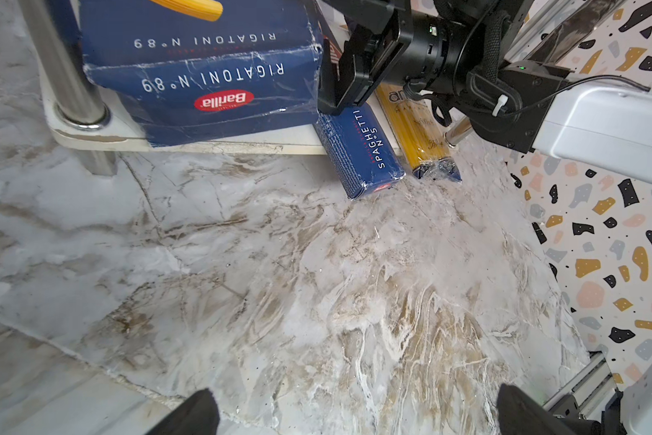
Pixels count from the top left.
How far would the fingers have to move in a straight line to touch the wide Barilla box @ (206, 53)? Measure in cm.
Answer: 19.6cm
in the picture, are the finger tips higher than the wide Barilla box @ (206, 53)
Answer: no
